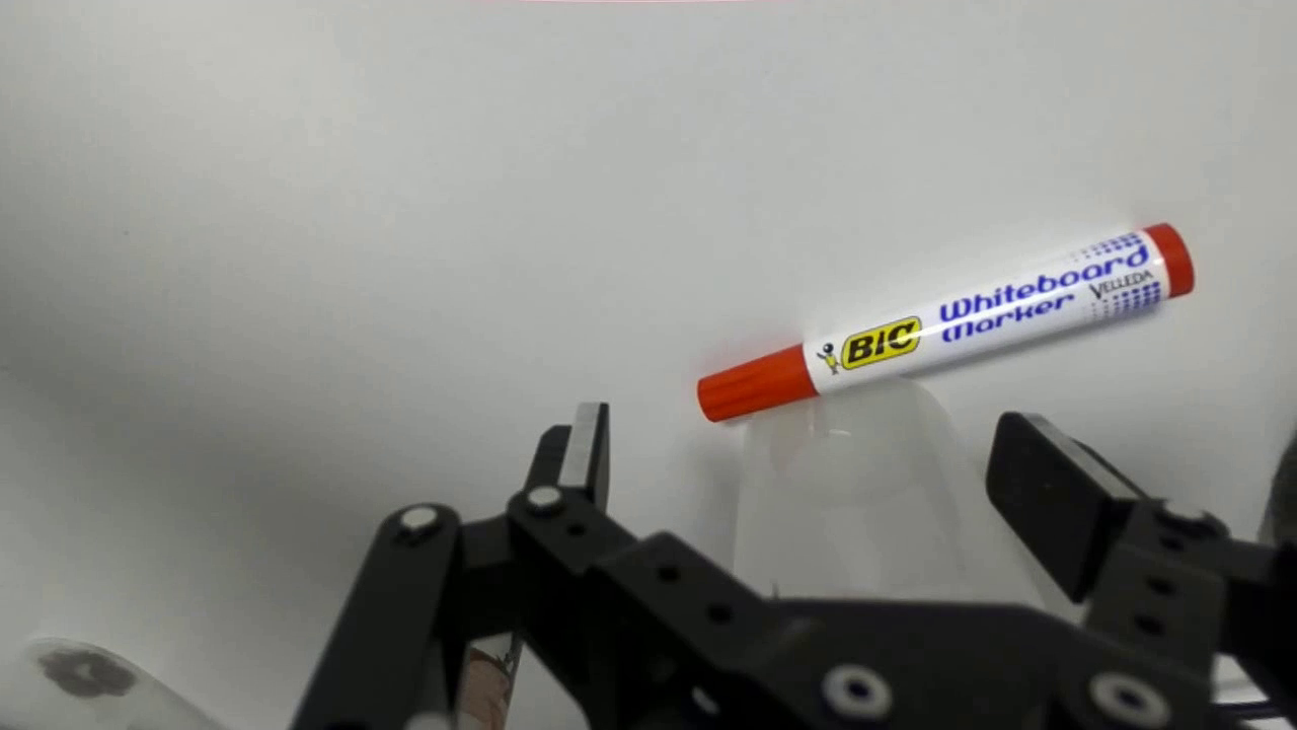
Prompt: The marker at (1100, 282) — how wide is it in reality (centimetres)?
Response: 1.8

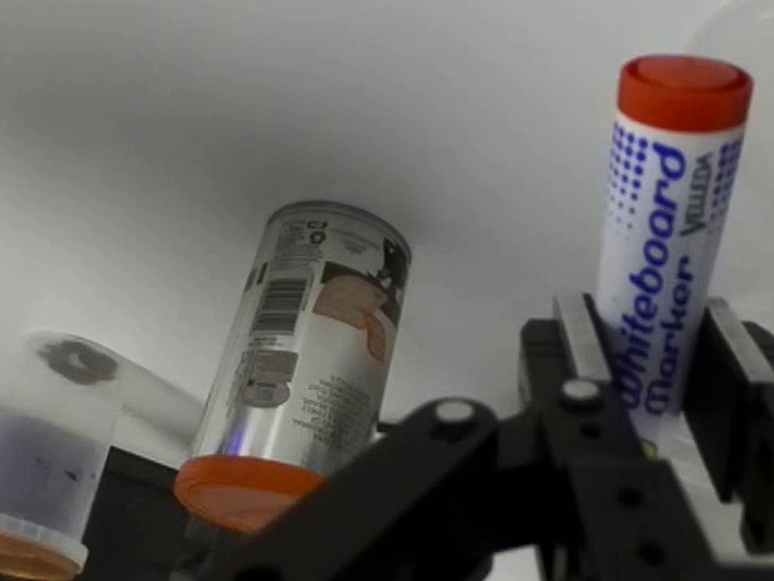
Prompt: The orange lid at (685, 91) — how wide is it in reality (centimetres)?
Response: 1.9

